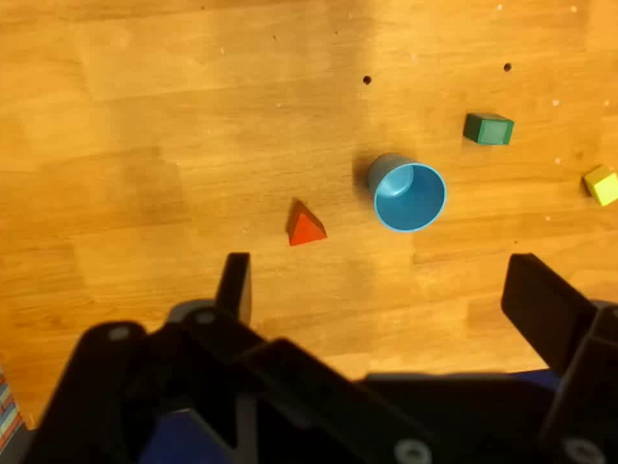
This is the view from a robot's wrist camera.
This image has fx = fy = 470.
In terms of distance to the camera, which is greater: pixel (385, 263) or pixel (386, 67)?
Pixel (385, 263) lies farther out.
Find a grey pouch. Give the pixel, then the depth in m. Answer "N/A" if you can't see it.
N/A
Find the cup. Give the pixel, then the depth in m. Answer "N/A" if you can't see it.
(409, 197), 0.579 meters
